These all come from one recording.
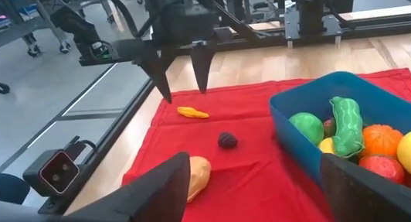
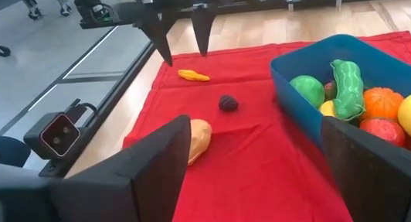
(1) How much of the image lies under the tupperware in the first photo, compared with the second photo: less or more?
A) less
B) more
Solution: A)
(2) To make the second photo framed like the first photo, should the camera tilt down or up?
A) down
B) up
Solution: B)
